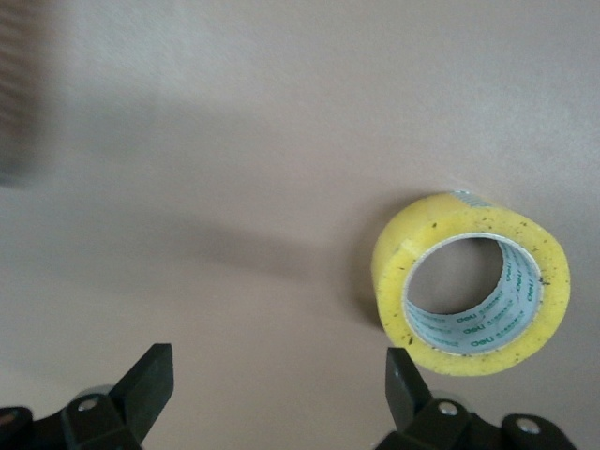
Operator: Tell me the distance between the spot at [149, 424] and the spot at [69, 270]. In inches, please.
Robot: ~8.4 in
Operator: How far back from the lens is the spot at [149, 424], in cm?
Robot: ~12.9 cm
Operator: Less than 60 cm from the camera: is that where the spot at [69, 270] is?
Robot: Yep
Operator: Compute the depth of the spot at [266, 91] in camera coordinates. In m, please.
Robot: ~0.239 m
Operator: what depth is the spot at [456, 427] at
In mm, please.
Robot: ~96 mm
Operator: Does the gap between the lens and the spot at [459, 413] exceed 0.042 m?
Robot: Yep
